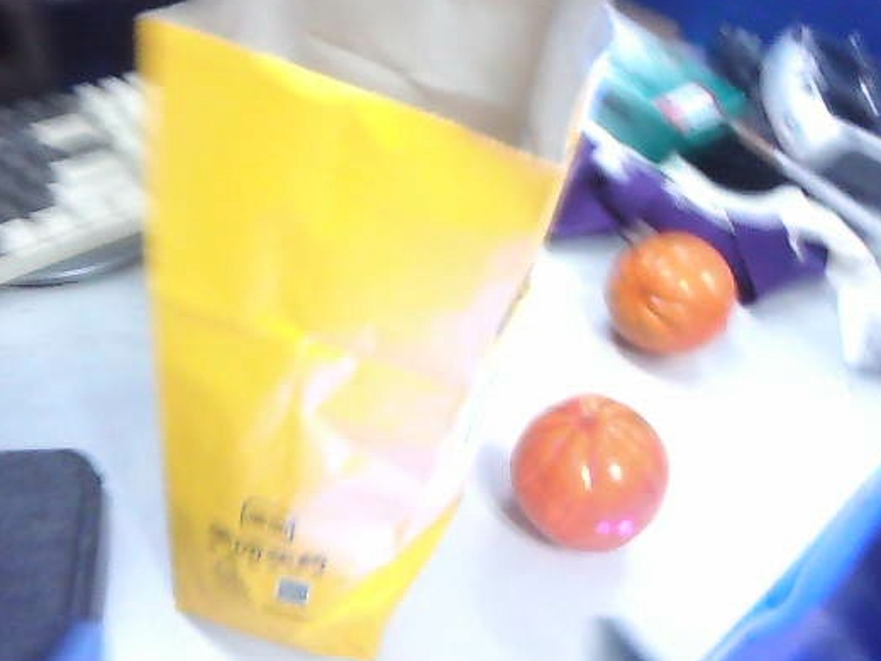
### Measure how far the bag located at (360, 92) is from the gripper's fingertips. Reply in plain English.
Distance from the fingertips to the bag located at (360, 92): 109 mm.

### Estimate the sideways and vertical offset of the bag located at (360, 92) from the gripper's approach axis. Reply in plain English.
Move the gripper 4 mm left and 42 mm up.

